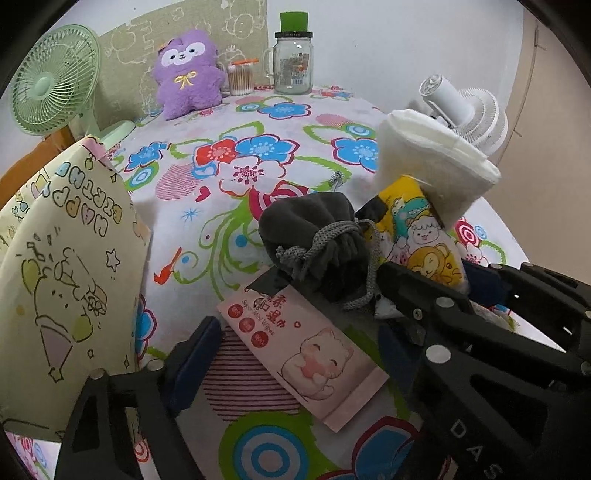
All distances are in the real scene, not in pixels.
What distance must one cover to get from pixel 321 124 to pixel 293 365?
28.8 centimetres

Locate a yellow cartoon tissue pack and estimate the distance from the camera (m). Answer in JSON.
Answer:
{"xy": [417, 229], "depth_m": 0.103}

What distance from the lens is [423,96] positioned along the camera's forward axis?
0.434 metres

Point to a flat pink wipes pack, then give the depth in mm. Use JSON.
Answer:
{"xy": [306, 347], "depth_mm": 105}

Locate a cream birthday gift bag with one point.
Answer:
(62, 251)

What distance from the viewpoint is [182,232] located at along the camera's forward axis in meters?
0.158

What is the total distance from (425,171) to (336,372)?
11.7 cm

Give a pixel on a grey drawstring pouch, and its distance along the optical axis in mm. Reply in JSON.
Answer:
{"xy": [314, 236], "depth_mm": 108}

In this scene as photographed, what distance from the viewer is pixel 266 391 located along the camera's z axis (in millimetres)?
100

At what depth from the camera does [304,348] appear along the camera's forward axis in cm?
10.5

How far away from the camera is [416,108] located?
22.66 inches

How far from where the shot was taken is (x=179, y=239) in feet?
0.505

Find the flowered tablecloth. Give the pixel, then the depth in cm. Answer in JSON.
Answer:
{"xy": [258, 148], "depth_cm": 22.7}

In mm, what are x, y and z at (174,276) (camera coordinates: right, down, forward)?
(-83, 12, 136)

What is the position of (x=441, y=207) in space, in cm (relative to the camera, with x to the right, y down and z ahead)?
(8.8, -3.1, 11.7)

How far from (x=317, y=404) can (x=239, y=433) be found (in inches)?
1.68

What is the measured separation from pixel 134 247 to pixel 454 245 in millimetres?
191

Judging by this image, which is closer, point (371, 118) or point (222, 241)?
point (222, 241)

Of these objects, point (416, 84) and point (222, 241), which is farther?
point (416, 84)

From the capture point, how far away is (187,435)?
0.082m

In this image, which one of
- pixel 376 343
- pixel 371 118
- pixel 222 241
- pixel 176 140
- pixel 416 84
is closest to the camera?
pixel 376 343

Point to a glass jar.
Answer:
[293,63]

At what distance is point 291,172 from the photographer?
199 mm
